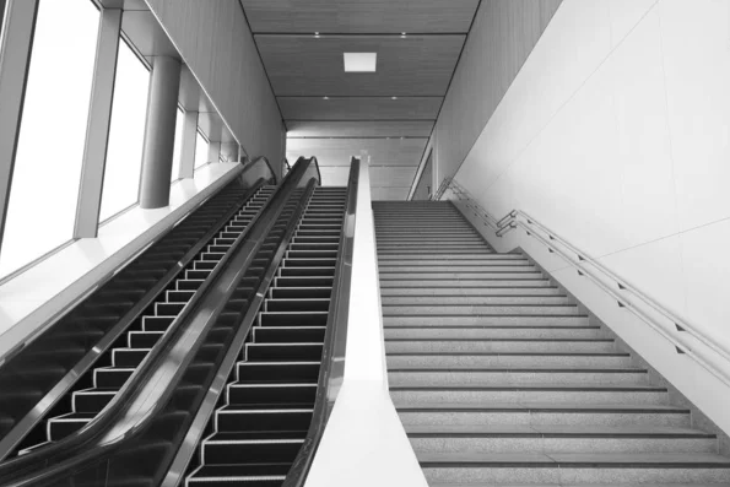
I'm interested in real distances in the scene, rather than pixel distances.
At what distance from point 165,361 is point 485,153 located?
8926mm

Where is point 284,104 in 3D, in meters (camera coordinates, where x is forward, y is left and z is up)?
(16.82, 2.39, 4.09)

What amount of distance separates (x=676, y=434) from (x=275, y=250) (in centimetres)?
415

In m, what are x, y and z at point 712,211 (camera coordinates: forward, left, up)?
(4.14, -2.52, 0.23)

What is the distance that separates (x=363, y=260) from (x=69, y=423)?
2.67m

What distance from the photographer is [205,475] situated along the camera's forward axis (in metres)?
3.33

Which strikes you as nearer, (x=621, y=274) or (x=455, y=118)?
(x=621, y=274)

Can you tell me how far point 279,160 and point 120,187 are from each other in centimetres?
992

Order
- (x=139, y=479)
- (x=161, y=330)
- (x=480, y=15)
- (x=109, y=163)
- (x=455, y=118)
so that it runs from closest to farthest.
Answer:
(x=139, y=479), (x=161, y=330), (x=109, y=163), (x=480, y=15), (x=455, y=118)

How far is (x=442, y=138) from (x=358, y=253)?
1194cm

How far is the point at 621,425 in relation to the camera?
432 cm

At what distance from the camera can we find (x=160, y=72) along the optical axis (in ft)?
26.4

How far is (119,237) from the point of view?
256 inches

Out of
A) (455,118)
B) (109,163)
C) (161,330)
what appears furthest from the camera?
(455,118)

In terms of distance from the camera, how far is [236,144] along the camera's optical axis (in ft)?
39.4

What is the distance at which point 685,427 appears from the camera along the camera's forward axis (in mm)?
4309

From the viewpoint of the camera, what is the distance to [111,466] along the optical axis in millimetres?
2437

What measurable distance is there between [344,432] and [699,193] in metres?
3.26

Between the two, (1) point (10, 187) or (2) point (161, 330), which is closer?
(1) point (10, 187)

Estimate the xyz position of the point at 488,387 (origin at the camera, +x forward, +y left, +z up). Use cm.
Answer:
(478, -104, -120)

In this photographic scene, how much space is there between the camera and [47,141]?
5.69 meters

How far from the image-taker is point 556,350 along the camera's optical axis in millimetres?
5570

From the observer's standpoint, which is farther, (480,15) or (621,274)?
(480,15)
